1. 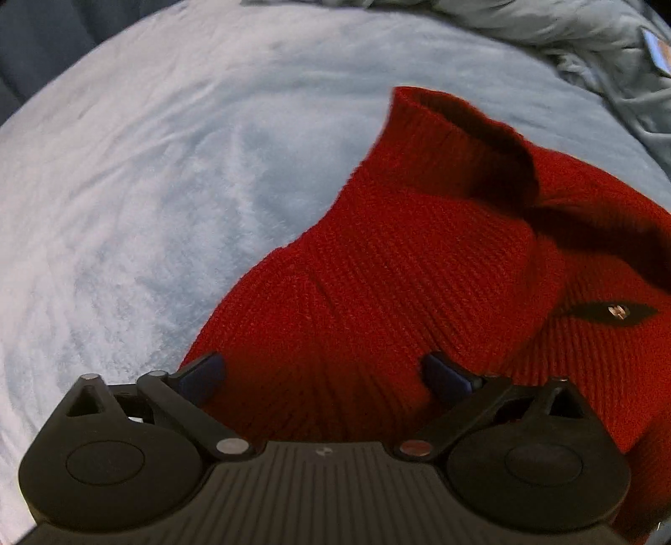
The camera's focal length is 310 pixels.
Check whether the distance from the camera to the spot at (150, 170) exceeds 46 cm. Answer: No.
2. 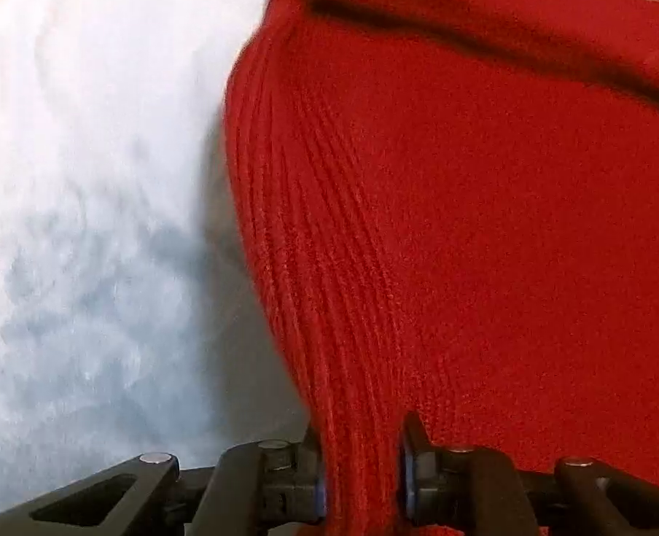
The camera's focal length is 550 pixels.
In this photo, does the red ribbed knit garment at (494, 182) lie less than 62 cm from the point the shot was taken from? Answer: Yes.
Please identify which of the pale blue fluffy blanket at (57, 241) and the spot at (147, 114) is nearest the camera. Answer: pale blue fluffy blanket at (57, 241)
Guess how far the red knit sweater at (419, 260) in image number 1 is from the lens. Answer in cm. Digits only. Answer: 14.8
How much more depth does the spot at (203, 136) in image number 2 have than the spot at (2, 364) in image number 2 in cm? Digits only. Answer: 8.0
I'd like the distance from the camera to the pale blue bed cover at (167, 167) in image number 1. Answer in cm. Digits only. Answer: 22.4
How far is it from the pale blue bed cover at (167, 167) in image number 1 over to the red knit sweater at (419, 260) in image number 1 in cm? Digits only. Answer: 21.1
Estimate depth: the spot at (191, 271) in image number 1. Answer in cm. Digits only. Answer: 18.0
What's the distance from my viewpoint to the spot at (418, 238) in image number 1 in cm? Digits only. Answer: 15.4
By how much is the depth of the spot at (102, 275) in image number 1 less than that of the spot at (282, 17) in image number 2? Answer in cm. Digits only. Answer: 14.2
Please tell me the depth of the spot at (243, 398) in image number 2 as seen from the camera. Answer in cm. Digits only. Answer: 22.8
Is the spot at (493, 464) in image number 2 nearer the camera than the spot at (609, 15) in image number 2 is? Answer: Yes.
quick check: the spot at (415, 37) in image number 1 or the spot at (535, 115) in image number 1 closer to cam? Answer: spot at (535, 115) in image number 1
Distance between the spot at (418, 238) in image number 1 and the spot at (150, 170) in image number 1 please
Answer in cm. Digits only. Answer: 22.3
